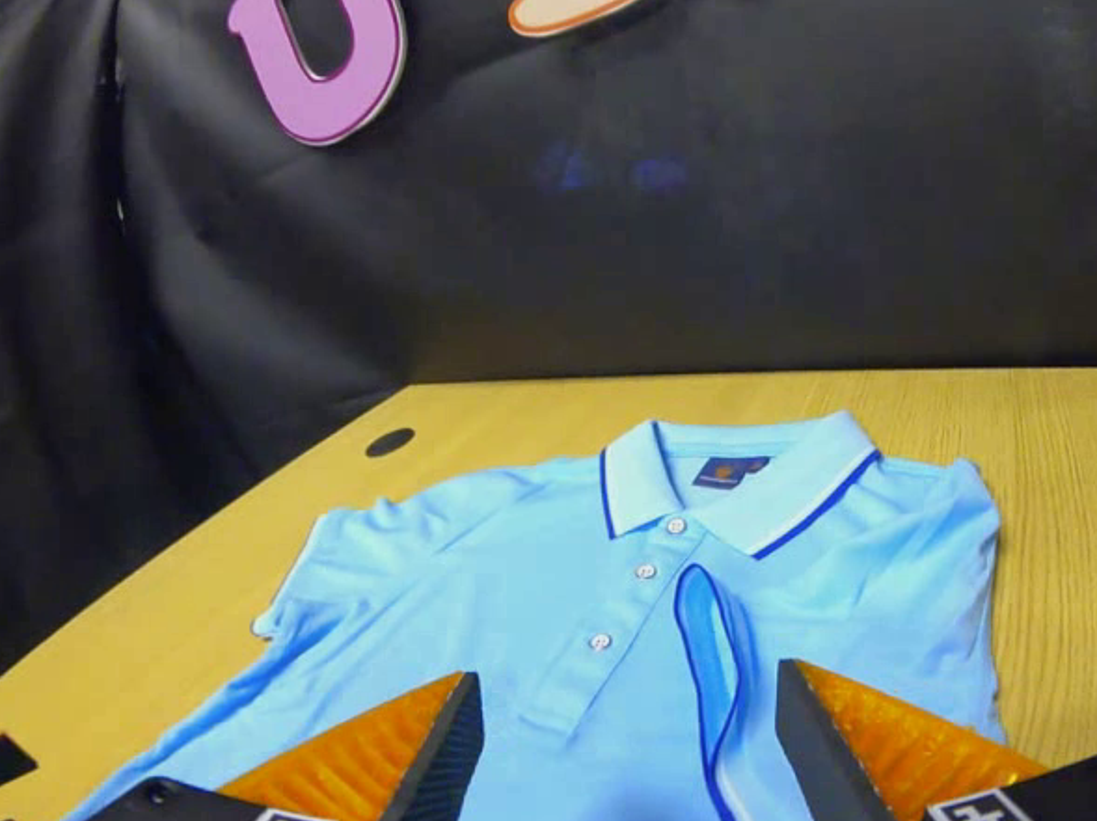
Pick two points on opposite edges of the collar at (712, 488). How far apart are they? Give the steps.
True size ≈ 14.8 cm
Opposite edges: (603, 494), (850, 482)
Size in the image = √((850 − 603)² + (494 − 482)²) = 247 px
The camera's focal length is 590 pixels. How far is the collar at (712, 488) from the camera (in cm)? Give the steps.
Depth = focal length × true size / size in the image = 590 × 14.8 / 247 = 35.4 cm
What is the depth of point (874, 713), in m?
0.108
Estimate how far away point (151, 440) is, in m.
0.688
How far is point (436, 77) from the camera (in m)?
0.407
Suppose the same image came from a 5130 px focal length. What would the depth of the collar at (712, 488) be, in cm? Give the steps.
Depth = focal length × true size / size in the image = 5130 × 14.8 / 247 = 307.4 cm
